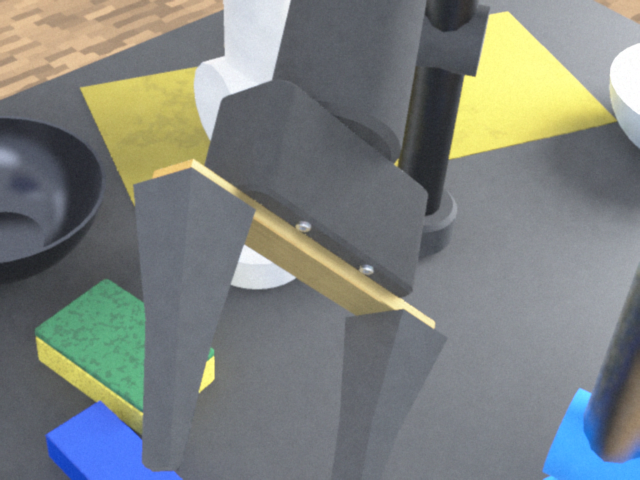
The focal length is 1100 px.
What depth does the camera see the sponge at pixel (103, 349) at? Measure in cm. Return JSON.
=> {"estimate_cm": 77}
What distance separates the surface at (509, 444) from the camera? Measure in cm. Return JSON.
=> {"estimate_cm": 78}
Work out how far the sponge at pixel (103, 349) is from the surface at (91, 416). Measure in cm. Return JSON.
=> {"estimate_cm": 5}
Work out whether the surface at (462, 149) or the surface at (91, 416) is the more distant one. Return JSON.
=> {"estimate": "surface at (462, 149)"}
Distance of the surface at (254, 81) from the lens? Measure in cm. Return JSON.
=> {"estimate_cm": 76}
Need the farther of the surface at (121, 122) and the surface at (473, 46) from the camera. Return JSON.
=> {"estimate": "surface at (121, 122)"}
